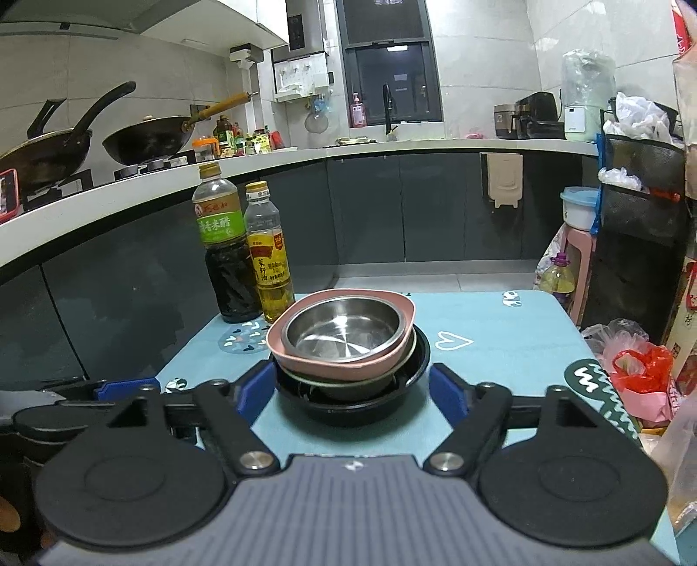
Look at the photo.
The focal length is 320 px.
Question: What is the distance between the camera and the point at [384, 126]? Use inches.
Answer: 78.1 inches, roughly.

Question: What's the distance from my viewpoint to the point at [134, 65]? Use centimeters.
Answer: Around 88.2 centimeters.

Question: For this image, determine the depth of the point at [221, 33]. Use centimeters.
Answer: Looks like 115.1 centimeters.

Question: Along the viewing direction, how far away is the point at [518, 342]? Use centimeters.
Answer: Depth: 37.6 centimeters.

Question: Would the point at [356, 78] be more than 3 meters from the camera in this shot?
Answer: no

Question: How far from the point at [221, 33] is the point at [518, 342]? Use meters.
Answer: 1.782 meters or so.

